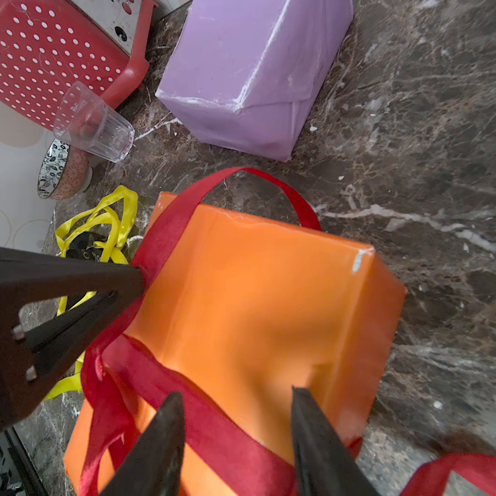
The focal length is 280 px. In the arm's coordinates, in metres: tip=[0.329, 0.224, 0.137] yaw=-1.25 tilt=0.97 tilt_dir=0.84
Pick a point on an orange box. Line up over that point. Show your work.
Orange box: at (270, 311)
Going straight down, the gripper lands at: (264, 397)
Offset right in the picture ≈ 0.004 m
Offset up in the picture ≈ 0.030 m
Picture right, in the arm's axes = (cos(yaw), sin(yaw)) = (cos(-1.25), sin(-1.25)) = (0.315, -0.949)
Picture up, in the arm's axes = (-sin(yaw), cos(yaw)) = (0.949, 0.315)
Move = offset right × picture right + offset up × picture up = 0.004 × (0.315, -0.949) + 0.030 × (0.949, 0.315) = (0.030, 0.006) m
New position = tip + move = (0.329, 0.224) + (0.030, 0.006) = (0.359, 0.230) m
Length of the move = √(0.030² + 0.006²) = 0.031 m
Lined up to begin with (within 0.02 m)? 0.031 ≥ 0.02, so no
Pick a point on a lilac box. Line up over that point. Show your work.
Lilac box: at (251, 60)
Going straight down, the gripper lands at: (264, 397)
Offset right in the picture ≈ -0.020 m
Offset up in the picture ≈ 0.205 m
Picture right, in the arm's axes = (cos(yaw), sin(yaw)) = (cos(-1.25), sin(-1.25)) = (0.315, -0.949)
Picture up, in the arm's axes = (-sin(yaw), cos(yaw)) = (0.949, 0.315)
Move = offset right × picture right + offset up × picture up = -0.020 × (0.315, -0.949) + 0.205 × (0.949, 0.315) = (0.188, 0.084) m
New position = tip + move = (0.329, 0.224) + (0.188, 0.084) = (0.517, 0.308) m
Length of the move = √(0.188² + 0.084²) = 0.206 m
Lined up to begin with (within 0.02 m)? 0.206 ≥ 0.02, so no
